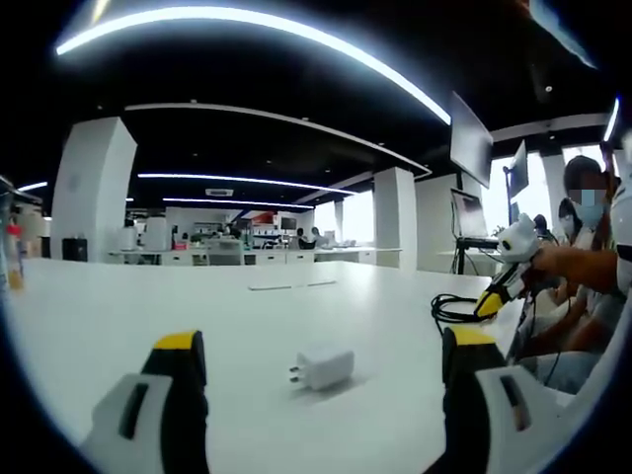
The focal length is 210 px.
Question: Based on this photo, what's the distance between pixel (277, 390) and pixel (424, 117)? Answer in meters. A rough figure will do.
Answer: 3.70 meters

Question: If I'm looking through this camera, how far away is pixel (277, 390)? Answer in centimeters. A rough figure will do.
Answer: 16 centimeters

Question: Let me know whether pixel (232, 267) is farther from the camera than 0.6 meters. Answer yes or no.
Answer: yes

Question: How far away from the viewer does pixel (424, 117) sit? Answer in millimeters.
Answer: 2683 millimeters

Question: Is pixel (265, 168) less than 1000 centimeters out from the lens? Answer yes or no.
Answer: yes

